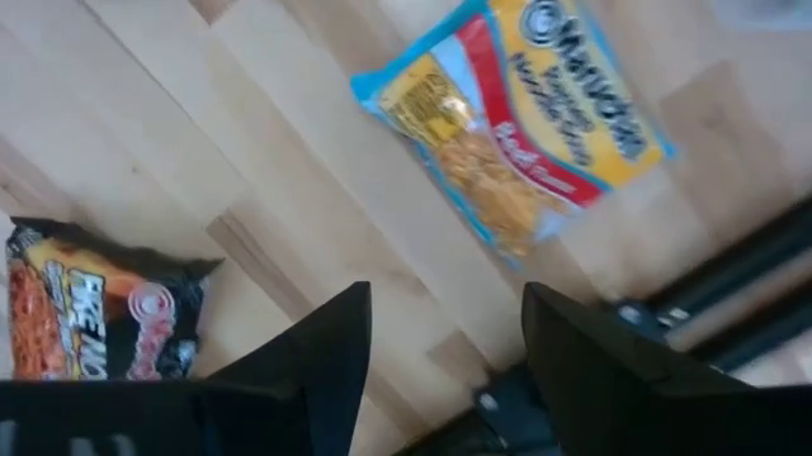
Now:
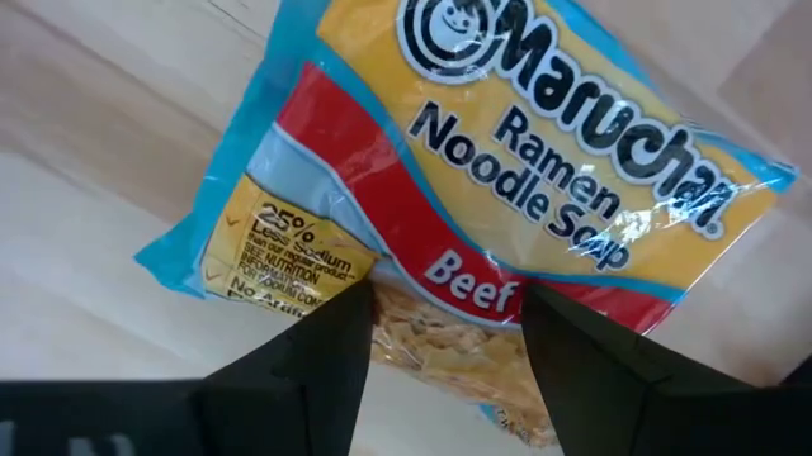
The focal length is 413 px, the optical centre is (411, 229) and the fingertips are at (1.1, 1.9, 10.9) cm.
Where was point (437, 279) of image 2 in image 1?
[501, 137]
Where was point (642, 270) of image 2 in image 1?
[596, 166]
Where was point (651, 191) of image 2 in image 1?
[607, 126]
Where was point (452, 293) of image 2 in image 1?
[505, 148]
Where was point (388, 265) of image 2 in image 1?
[480, 123]
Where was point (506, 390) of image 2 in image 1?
[513, 211]
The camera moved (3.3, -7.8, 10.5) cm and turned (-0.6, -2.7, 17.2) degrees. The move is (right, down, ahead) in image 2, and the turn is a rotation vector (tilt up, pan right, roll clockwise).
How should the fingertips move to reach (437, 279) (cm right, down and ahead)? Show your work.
Match in image 1: (501, 137)
Lens distortion: small
Without the rotation = (501, 137) rotated by (0.6, 2.7, -17.2) degrees = (489, 106)
Disparity in y = 106 − 279 = -173 px
Pixels from centre = 106 − 229 = -123 px
Depth = (focal length × move down − pixels from centre × move ahead) ÷ disparity = (413 × (-7.8) − (-123) × 10.5) ÷ (-173) = (-3221.4 − (-1291.5)) ÷ (-173) = -1929.9 ÷ (-173) = 11.2 cm
Right of the camera = (x − centre x) × depth ÷ focal length = (437 − 411) × 11.2 ÷ 413 = 0.7 cm
Down from the camera = (y − centre y) × depth ÷ focal length = (279 − 229) × 11.2 ÷ 413 = 1.4 cm
From the fingertips = (right, down, depth) − fingertips = (0.7, 1.4, 11.2) − (1.1, 1.9, 10.9) = (-0.4, -0.5, 0.3) cm
If I closed now, would that point be between the fingertips? yes
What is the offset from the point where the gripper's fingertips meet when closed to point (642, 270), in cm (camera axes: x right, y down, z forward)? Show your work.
Match in image 1: (596, 166)
Lens distortion: small
Without the rotation = (596, 166) rotated by (0.6, 2.7, -17.2) degrees = (592, 104)
Disparity in y = 104 − 270 = -166 px
Pixels from centre = 104 − 229 = -125 px
Depth = (focal length × move down − pixels from centre × move ahead) ÷ disparity = (413 × (-7.8) − (-125) × 10.5) ÷ (-166) = (-3221.4 − (-1312.5)) ÷ (-166) = -1908.9 ÷ (-166) = 11.5 cm
Right of the camera = (x − centre x) × depth ÷ focal length = (642 − 411) × 11.5 ÷ 413 = 6.4 cm
Down from the camera = (y − centre y) × depth ÷ focal length = (270 − 229) × 11.5 ÷ 413 = 1.1 cm
From the fingertips = (right, down, depth) − fingertips = (6.4, 1.1, 11.5) − (1.1, 1.9, 10.9) = (5.3, -0.8, 0.6) cm
If I closed now, would that point be between the fingertips? no
